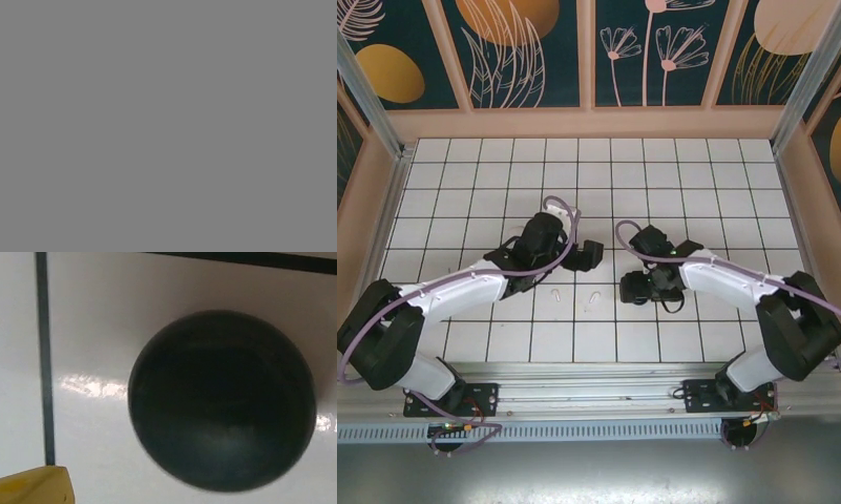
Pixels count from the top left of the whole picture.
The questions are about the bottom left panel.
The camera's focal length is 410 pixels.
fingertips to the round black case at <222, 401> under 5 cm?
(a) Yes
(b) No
(a)

